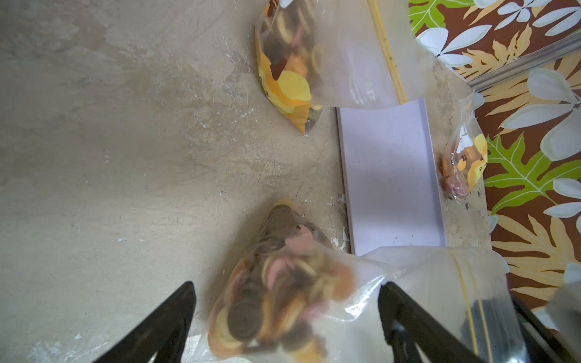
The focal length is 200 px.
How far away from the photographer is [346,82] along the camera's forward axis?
17.3cm

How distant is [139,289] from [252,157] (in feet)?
0.526

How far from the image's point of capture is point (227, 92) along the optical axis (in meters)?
0.242

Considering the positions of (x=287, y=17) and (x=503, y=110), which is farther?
(x=503, y=110)

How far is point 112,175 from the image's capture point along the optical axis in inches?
7.05

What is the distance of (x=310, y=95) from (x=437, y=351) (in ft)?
0.614

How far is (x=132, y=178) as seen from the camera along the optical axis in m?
0.186

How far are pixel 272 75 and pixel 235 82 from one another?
5.2 cm

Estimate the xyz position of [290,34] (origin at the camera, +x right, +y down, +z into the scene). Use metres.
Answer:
(0.001, -0.132, 0.198)

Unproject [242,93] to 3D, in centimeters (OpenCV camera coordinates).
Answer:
(-5.7, -9.9, 25.2)

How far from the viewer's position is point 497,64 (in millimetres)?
630

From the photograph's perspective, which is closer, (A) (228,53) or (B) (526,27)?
(A) (228,53)

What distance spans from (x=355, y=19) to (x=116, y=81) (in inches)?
8.47

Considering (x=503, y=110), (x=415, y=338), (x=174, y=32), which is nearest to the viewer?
(x=415, y=338)

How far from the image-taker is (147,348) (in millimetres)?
63

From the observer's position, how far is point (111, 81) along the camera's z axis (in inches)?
7.37

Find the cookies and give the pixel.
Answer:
(273, 283)

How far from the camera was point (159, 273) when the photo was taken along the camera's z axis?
18.7cm
